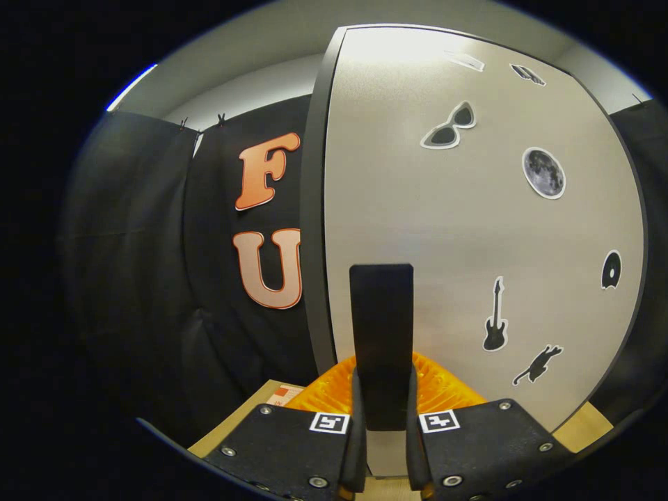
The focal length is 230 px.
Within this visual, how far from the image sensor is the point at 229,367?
0.746 meters

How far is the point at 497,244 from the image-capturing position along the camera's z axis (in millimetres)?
132

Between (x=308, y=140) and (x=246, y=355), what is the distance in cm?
87.9

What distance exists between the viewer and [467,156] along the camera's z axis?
13.6 cm

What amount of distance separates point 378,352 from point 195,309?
2.939ft

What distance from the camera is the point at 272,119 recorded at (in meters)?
0.745

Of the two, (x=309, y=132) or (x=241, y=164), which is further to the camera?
(x=241, y=164)

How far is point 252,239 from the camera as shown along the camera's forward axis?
28.89 inches

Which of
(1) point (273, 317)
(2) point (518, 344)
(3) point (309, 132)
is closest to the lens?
(2) point (518, 344)

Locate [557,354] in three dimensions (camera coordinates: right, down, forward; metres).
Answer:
(0.196, 0.111, 0.109)

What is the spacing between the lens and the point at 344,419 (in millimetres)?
64

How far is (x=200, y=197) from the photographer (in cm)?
81.9

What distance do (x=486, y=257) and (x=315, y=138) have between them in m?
0.177

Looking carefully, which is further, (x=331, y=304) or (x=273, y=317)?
(x=273, y=317)

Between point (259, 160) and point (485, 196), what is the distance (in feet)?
2.600

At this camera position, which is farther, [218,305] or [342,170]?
[218,305]

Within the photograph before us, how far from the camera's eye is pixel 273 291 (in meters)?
0.708

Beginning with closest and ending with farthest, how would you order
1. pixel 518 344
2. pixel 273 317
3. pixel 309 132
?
pixel 518 344
pixel 309 132
pixel 273 317

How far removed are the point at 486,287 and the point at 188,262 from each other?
37.97 inches

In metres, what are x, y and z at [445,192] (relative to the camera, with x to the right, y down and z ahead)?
(0.077, -0.049, 0.143)

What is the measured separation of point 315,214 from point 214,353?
886 millimetres

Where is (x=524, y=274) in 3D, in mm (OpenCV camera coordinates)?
(139, 20, 125)

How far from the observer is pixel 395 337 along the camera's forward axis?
0.105m
